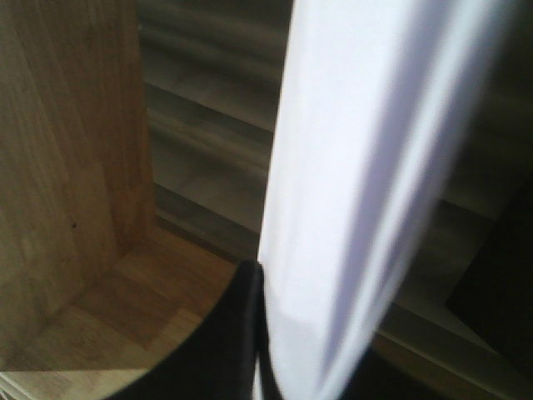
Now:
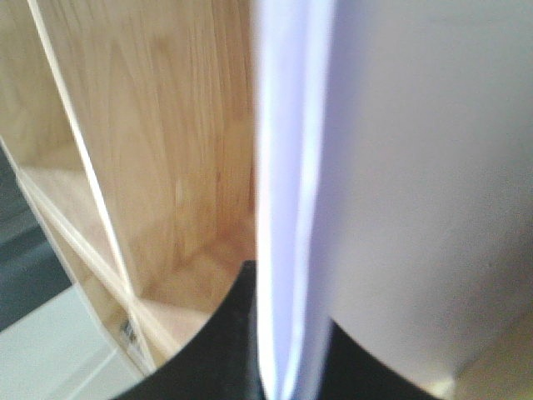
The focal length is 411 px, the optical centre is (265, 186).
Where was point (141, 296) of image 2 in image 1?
[4, 369]
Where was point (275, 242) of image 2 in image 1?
moved
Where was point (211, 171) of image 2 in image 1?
[62, 221]
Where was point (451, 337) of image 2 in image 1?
hidden
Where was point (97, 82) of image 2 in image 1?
out of view
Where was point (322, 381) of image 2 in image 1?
on the gripper
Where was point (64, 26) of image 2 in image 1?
out of view
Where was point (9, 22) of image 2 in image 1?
out of view
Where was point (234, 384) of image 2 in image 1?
on the gripper
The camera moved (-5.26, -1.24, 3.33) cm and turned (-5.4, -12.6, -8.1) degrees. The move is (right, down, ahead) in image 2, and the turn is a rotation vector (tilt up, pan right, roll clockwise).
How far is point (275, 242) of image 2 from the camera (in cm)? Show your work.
Match in image 1: it moved, so can't triangulate
Depth ≈ 7.8 cm
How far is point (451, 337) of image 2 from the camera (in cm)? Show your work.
Match in image 1: hidden, so can't triangulate
Depth ≈ 28.3 cm
